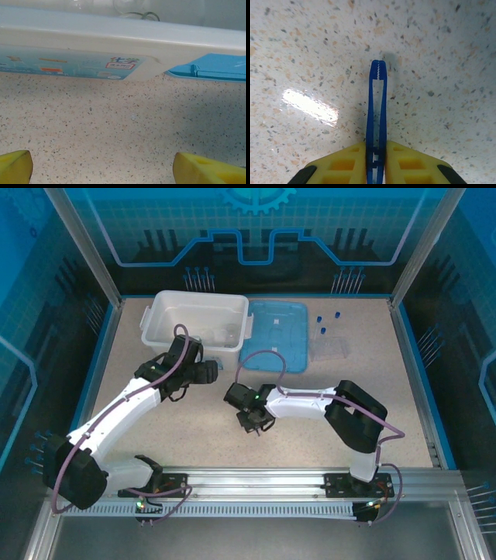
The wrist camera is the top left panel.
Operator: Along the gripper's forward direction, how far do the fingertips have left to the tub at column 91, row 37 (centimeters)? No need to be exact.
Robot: 3 centimeters in the pointing direction.
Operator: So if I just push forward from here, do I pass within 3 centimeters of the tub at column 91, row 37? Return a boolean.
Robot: false
